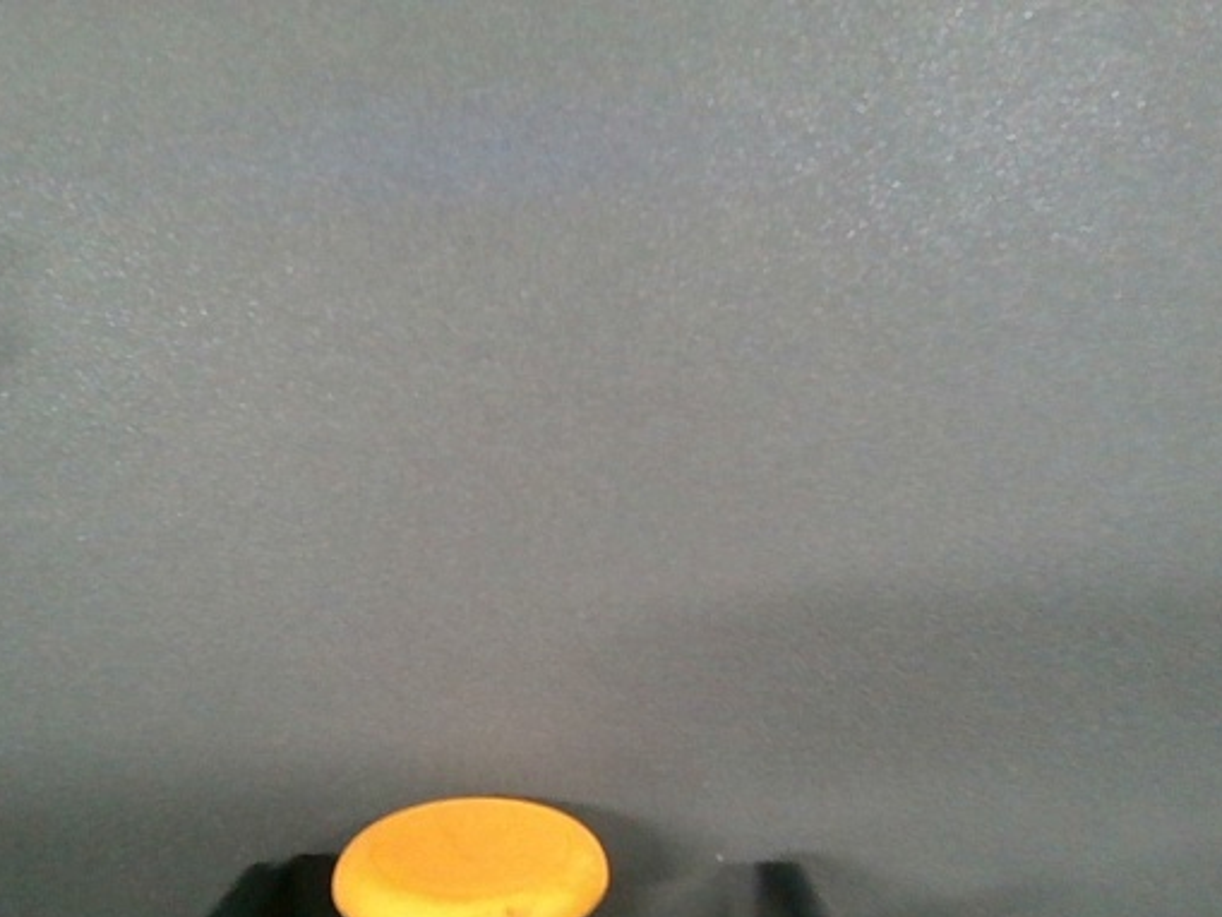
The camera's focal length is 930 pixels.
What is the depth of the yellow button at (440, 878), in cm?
13.7
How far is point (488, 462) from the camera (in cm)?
14.9
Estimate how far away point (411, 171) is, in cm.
14.4
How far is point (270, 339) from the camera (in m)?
0.15
